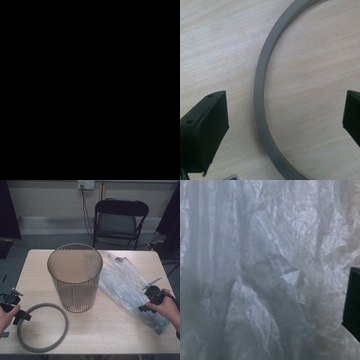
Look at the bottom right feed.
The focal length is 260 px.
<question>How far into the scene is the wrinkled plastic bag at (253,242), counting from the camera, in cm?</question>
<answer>about 12.8 cm</answer>
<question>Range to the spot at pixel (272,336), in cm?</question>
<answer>about 13.0 cm</answer>
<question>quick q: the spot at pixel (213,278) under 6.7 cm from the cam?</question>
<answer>nope</answer>
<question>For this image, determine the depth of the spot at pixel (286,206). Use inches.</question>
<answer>about 5.2 in</answer>
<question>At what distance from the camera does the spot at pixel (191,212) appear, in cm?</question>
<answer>about 12.3 cm</answer>
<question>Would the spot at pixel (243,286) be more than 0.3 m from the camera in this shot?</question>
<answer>nope</answer>
